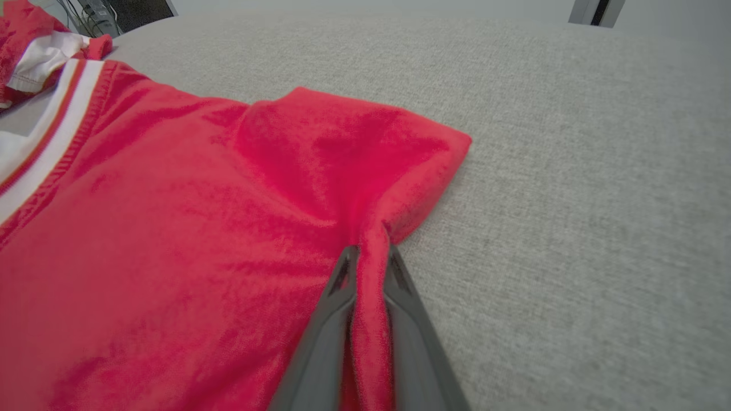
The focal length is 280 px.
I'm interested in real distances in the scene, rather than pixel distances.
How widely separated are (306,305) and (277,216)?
3.6 centimetres

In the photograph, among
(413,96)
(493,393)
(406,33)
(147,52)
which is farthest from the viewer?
(147,52)

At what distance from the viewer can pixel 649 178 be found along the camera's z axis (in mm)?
107

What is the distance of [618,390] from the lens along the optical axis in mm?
68

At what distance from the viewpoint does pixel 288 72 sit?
19.2 centimetres

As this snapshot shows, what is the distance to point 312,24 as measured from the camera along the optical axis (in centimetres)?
25.9

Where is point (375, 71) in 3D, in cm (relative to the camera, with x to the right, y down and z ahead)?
(0.8, -8.5, 18.0)

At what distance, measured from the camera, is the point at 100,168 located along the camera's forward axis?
13.0 centimetres

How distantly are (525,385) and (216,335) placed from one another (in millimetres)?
85

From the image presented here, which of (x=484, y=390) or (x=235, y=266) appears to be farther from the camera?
(x=235, y=266)

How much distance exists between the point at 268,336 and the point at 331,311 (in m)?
0.03

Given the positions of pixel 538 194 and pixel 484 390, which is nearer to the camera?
pixel 484 390

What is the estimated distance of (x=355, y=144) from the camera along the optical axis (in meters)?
0.11

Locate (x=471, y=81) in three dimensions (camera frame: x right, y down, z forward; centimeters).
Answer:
(6.3, -7.1, 16.2)

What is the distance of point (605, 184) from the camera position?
10.7 cm

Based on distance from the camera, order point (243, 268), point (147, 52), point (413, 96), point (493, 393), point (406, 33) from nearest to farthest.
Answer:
point (493, 393)
point (243, 268)
point (413, 96)
point (406, 33)
point (147, 52)

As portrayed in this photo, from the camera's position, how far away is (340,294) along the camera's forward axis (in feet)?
0.24

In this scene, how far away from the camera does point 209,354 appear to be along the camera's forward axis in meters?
0.08

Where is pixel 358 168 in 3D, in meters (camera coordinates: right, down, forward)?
(-0.001, -0.014, 0.112)

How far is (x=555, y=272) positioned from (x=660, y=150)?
0.282 feet

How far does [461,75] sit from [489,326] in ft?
0.47

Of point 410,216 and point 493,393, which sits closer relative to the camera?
point 493,393

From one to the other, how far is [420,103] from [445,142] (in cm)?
5.2
